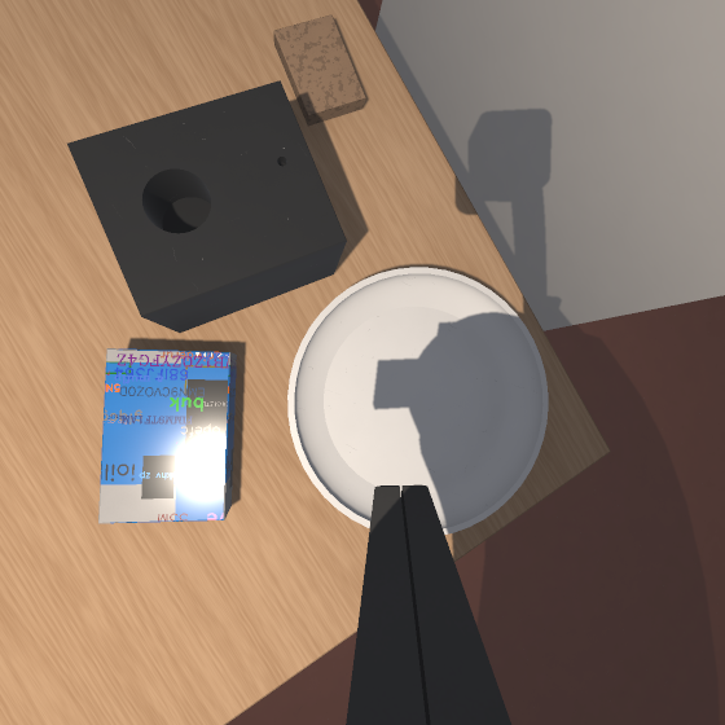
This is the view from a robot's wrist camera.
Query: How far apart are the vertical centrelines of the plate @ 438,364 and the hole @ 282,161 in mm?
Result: 161 mm
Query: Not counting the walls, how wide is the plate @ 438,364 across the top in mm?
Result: 175 mm
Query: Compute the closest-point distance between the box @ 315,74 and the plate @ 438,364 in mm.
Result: 120 mm
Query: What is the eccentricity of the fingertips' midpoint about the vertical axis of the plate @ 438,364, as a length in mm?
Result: 64 mm
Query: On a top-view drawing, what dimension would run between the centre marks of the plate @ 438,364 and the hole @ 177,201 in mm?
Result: 181 mm
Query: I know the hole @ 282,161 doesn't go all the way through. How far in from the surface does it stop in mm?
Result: 7 mm
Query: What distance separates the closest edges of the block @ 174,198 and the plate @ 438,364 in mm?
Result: 16 mm
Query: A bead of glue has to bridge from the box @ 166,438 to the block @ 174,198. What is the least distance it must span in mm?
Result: 14 mm
